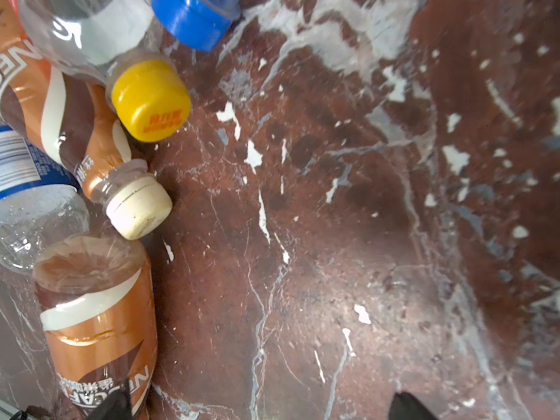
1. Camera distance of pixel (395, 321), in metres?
0.136
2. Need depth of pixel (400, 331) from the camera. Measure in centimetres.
13.5
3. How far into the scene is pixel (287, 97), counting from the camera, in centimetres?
14.3
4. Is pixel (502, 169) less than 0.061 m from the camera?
no
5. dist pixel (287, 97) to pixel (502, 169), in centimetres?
8.2
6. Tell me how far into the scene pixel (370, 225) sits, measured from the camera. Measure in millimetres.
135
